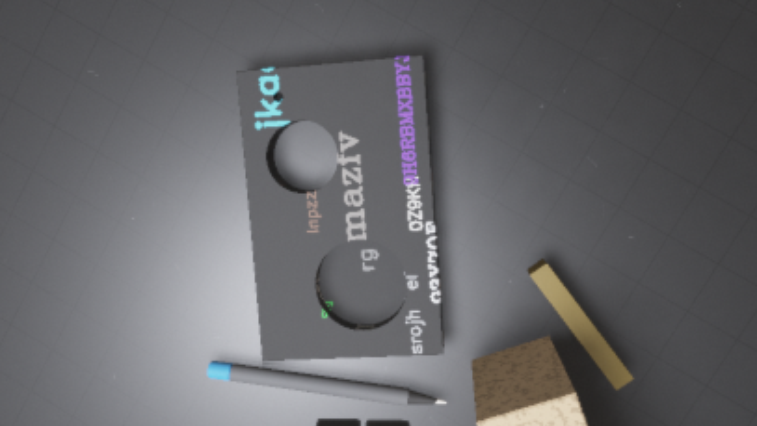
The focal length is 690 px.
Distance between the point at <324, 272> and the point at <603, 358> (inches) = 6.0 inches
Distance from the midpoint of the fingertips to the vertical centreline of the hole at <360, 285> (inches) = 1.3 inches
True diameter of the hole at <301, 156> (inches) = 1.5 inches
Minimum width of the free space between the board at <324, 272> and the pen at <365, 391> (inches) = 0.3 inches
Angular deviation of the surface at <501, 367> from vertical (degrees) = 0°
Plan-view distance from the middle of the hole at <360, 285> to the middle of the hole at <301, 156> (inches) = 2.9 inches
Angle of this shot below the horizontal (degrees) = 81°
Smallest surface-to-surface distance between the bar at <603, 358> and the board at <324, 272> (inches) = 1.8 inches
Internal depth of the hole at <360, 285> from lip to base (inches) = 0.4 inches
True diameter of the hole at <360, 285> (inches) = 1.9 inches
